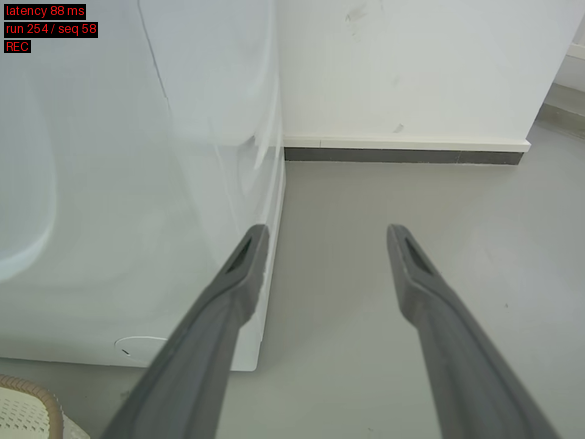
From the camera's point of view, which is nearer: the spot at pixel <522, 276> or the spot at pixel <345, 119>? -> the spot at pixel <522, 276>
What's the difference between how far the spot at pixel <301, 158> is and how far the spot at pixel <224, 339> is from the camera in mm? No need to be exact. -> 802 mm
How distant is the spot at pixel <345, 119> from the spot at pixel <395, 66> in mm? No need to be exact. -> 172 mm
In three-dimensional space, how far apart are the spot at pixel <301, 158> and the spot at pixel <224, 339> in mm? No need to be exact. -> 829 mm
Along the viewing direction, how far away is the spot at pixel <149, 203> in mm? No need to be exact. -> 213 mm
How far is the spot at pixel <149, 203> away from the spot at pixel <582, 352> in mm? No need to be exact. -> 646 mm
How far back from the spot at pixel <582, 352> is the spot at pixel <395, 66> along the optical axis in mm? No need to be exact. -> 245 mm
